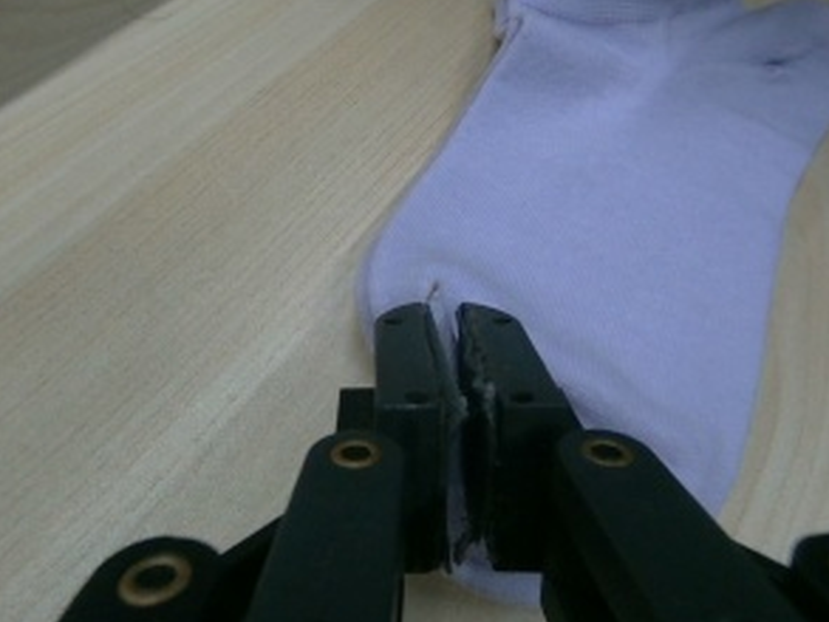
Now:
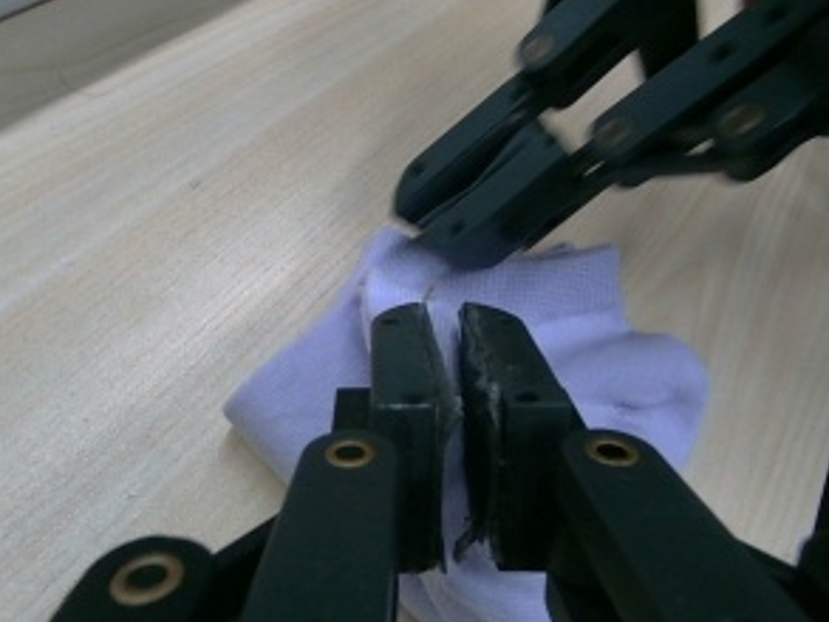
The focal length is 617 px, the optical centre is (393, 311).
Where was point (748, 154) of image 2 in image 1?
moved
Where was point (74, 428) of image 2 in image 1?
[167, 331]
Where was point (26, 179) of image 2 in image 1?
[100, 102]
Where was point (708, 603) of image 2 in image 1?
on the gripper
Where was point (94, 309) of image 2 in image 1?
[176, 217]
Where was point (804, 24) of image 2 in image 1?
out of view
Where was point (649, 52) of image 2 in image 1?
out of view
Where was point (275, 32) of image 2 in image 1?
out of view
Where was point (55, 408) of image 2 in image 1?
[146, 313]
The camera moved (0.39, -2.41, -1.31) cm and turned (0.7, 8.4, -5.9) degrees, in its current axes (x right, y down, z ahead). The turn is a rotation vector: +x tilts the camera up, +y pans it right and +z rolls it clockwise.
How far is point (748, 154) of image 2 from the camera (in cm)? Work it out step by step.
Same point in image 1: it moved, so can't triangulate
Depth by eye ≈ 11.5 cm
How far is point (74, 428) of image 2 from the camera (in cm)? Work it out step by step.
Same point in image 1: (167, 331)
Lens distortion: small
Corrected for the turn = (167, 331) rotated by (-0.7, -8.4, 5.9) degrees = (56, 310)
Parallax in y = 310 - 428 = -118 px
Pixels from centre = 310 - 311 = -1 px
Depth = (focal length × move down - pixels from centre × move ahead) / parallax = (617 × (-2.41) - (-1) × (-1.31)) / (-118) = (-1486.97 - 1.31) / (-118) = -1488.28 / (-118) = 12.6 cm
